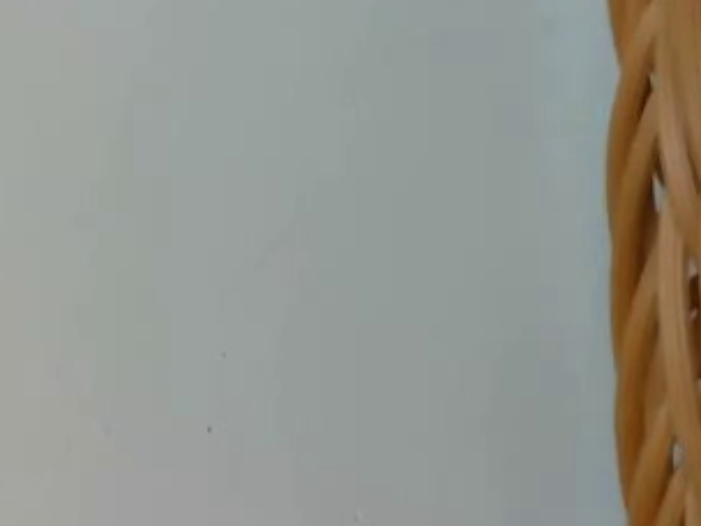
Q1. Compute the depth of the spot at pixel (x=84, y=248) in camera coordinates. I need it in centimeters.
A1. I'd say 28.9cm.

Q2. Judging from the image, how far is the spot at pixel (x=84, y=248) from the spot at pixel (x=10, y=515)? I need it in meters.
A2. Roughly 0.055m.

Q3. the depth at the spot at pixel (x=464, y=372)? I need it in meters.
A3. The camera is 0.329m from the spot at pixel (x=464, y=372).

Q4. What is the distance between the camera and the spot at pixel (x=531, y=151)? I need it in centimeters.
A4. Close to 34.9cm.

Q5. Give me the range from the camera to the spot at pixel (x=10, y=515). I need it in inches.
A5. Depth: 10.8in.

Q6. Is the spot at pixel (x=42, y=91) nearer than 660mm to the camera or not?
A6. Yes.

